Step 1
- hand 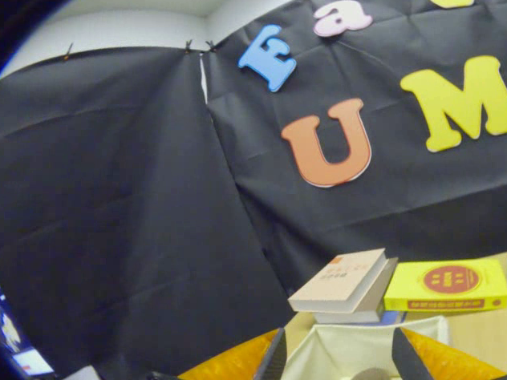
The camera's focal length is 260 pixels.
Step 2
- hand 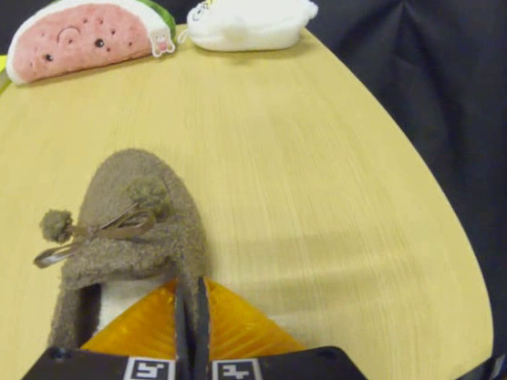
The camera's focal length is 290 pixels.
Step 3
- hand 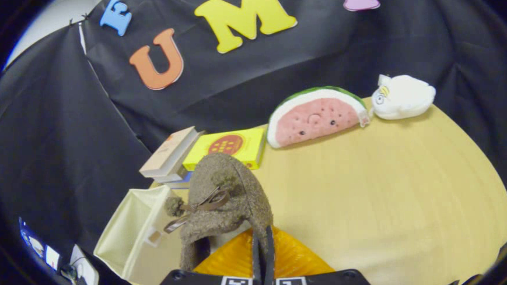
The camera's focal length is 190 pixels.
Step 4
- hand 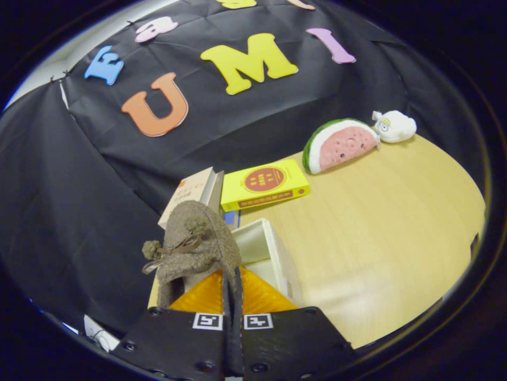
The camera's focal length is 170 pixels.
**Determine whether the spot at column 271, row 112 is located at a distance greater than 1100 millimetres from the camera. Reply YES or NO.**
NO

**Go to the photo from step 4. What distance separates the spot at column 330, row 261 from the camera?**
310 millimetres

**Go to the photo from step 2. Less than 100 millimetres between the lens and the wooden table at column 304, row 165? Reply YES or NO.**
NO

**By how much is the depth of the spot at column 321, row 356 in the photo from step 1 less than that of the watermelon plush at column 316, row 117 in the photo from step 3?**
187 millimetres

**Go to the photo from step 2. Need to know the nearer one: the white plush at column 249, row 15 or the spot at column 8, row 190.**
the spot at column 8, row 190

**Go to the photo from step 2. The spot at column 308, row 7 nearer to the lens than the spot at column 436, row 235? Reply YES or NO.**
NO

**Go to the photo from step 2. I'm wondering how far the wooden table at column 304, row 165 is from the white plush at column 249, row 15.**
266 millimetres

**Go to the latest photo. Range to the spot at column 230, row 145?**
779 millimetres

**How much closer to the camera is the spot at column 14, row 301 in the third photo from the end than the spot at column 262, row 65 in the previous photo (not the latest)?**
577 millimetres

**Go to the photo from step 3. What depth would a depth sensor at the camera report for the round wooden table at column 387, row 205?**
261 millimetres

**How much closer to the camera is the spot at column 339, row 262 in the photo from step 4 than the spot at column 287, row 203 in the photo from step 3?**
92 millimetres

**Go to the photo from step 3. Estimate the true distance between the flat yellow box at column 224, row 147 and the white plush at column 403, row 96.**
580 millimetres

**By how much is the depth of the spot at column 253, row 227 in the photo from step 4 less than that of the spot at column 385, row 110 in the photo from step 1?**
469 millimetres

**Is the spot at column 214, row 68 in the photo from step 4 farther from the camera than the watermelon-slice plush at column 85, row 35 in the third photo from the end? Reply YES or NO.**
YES

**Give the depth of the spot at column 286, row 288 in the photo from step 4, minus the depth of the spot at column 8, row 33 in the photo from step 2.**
-283 millimetres

